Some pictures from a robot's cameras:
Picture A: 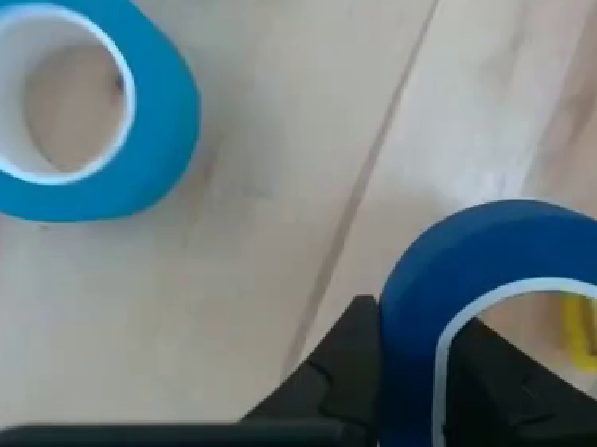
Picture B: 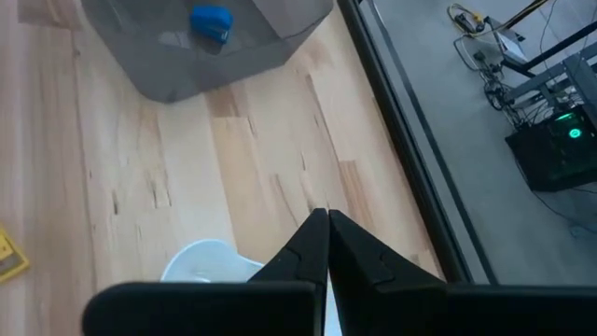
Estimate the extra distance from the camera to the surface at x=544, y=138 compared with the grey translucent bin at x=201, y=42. The surface at x=544, y=138 is farther by 1881 millimetres.
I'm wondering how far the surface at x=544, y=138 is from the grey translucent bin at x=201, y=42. Straight line: 2666 millimetres.
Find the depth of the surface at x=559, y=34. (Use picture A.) About 150 millimetres.
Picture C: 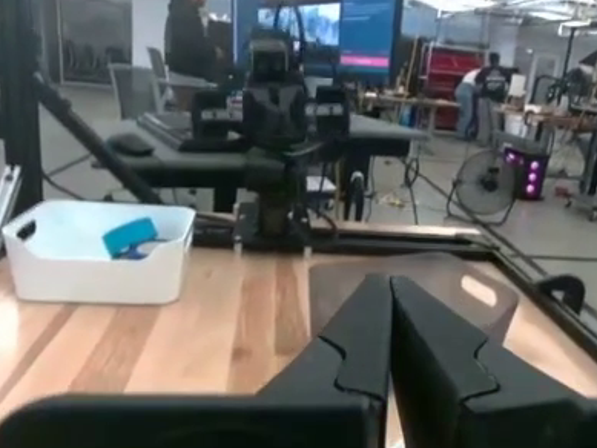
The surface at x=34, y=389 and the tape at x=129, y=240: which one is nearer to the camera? It's the surface at x=34, y=389.
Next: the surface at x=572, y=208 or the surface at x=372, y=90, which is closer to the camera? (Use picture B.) The closer one is the surface at x=372, y=90.
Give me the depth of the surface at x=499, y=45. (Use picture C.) Estimated at 5190 millimetres.
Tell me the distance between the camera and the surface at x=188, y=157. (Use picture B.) 256 millimetres.
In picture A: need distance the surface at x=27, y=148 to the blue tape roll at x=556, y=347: It's about 167 millimetres.
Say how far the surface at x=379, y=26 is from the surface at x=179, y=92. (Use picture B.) approx 2337 millimetres
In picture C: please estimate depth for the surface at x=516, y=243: Around 3623 millimetres.
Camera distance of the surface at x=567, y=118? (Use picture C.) It's 4533 millimetres away.
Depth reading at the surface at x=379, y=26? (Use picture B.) I'd estimate 2250 millimetres.
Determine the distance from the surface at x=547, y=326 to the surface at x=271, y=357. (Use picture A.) Close to 86 millimetres.
